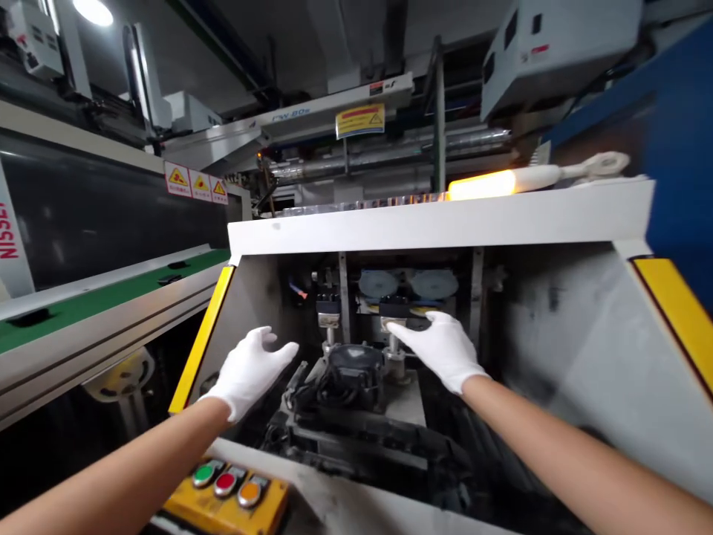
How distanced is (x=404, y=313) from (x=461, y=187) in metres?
0.314

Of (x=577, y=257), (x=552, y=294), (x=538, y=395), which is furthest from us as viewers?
(x=538, y=395)

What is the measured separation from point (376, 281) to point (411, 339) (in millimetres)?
247

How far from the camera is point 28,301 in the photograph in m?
0.443

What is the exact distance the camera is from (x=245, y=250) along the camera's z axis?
0.520 meters

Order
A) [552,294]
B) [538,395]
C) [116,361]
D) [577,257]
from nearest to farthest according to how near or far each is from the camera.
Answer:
[116,361] < [577,257] < [552,294] < [538,395]

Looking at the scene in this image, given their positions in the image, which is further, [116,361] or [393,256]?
[393,256]

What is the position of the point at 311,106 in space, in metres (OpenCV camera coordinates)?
(-0.278, -1.317, 1.444)

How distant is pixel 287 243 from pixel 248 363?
336 mm

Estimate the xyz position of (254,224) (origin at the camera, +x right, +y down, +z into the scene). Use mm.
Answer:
(-227, -130, 497)

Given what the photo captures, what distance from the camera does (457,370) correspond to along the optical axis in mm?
324

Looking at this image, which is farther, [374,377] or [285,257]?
[285,257]

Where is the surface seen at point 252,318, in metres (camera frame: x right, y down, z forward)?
(-0.293, 0.193, 0.621)

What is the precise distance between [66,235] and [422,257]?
4.738 ft

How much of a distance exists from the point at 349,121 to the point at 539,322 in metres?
1.562

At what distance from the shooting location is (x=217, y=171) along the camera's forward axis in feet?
5.788

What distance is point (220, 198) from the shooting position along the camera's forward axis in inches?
48.96

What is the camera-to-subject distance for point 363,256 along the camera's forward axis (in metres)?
0.930

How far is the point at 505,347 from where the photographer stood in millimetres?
924

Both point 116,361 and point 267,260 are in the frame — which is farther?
point 267,260

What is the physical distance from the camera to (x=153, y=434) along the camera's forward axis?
162mm

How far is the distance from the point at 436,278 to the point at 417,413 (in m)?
0.350

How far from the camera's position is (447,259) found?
78.1 cm
